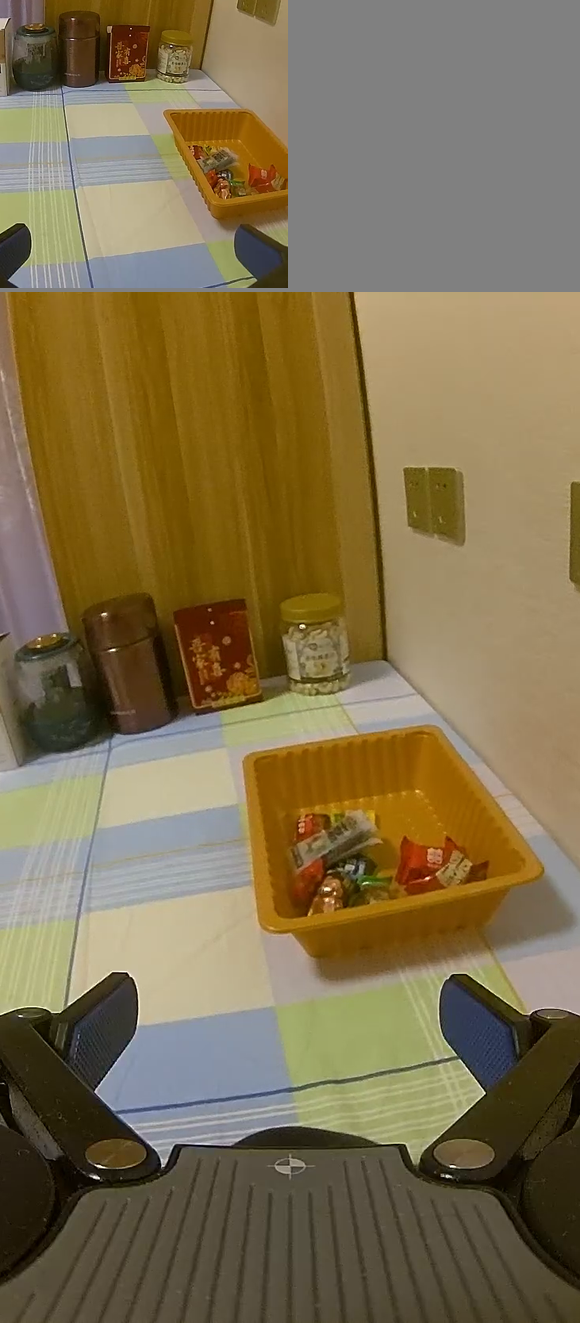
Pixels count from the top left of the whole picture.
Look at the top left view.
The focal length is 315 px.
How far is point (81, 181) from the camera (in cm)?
53.5
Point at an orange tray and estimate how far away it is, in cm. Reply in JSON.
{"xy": [209, 122], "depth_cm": 65.0}
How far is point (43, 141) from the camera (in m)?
0.623
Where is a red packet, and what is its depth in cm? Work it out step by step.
Pixel: (128, 53)
Opposite edges: (107, 54), (147, 53)
Size in the image = √((147 − 107)² + (54 − 53)²) = 40 px
Physical size ≈ 11.0 cm
Distance = focal length × physical size / size in the image = 315 × 11.0 / 40 = 86.6 cm
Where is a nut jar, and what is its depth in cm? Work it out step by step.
Pixel: (175, 56)
Opposite edges: (157, 55), (191, 58)
Size in the image = √((191 − 157)² + (58 − 55)²) = 34 px
Physical size ≈ 10.0 cm
Distance = focal length × physical size / size in the image = 315 × 10.0 / 34 = 92.6 cm
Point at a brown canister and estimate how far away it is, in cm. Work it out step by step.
Pixel: (79, 49)
Opposite edges: (60, 49), (99, 49)
Size in the image = 99 − 60 = 39 px
Physical size ≈ 10.4 cm
Distance = focal length × physical size / size in the image = 315 × 10.4 / 39 = 84.0 cm
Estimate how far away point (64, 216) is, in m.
0.468
